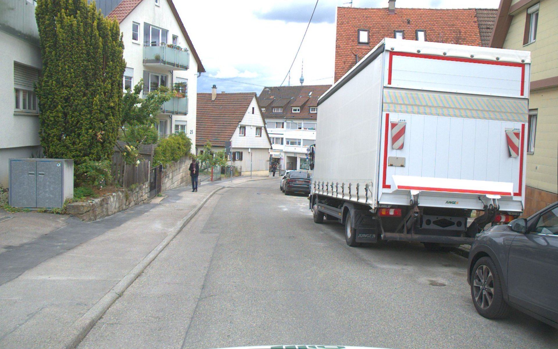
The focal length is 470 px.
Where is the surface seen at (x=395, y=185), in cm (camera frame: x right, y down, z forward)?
(181, 20, 759)

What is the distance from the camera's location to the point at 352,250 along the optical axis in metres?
9.22

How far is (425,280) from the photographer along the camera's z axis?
7.14 meters

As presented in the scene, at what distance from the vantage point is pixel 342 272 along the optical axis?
722cm

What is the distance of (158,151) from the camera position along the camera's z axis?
22.4m

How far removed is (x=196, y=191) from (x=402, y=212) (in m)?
19.4

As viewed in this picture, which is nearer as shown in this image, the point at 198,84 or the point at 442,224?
the point at 442,224

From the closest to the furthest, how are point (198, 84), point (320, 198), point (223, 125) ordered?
point (320, 198), point (198, 84), point (223, 125)

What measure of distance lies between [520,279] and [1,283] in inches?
234

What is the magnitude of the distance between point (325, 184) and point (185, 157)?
19120 mm

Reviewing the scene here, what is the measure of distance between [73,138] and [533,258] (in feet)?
36.3

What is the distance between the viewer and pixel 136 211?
1434 centimetres

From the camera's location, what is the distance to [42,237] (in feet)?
27.5

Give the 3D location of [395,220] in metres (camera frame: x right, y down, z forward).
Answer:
(1.87, 0.77, 7.83)

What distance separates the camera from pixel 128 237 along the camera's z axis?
9.63 metres

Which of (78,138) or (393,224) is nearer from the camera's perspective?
(393,224)

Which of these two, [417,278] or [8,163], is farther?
[8,163]

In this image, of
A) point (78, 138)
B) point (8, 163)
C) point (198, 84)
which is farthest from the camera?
point (198, 84)

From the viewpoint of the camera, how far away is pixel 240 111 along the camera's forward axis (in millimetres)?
58384

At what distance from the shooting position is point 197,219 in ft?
46.9

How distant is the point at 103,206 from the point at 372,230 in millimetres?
6999

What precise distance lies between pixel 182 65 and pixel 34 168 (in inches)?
788

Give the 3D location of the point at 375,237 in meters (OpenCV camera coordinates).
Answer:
(1.84, 1.25, 9.40)
